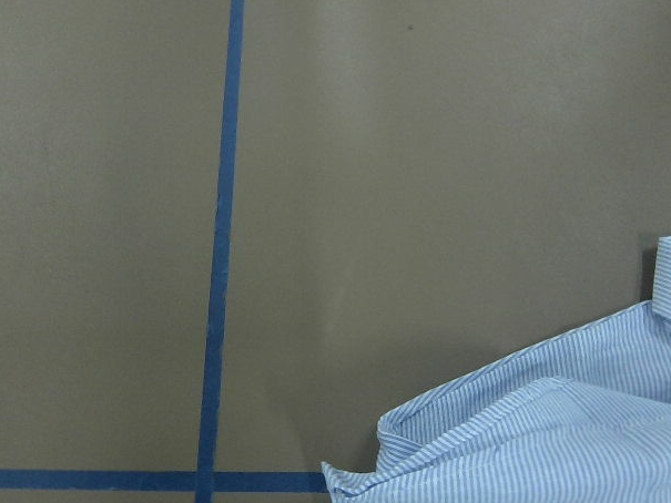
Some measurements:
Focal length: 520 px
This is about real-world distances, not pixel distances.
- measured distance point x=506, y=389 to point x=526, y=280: 62 mm
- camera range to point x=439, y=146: 321 mm
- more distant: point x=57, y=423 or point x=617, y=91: point x=617, y=91
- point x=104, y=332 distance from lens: 296 mm
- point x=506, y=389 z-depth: 274 mm
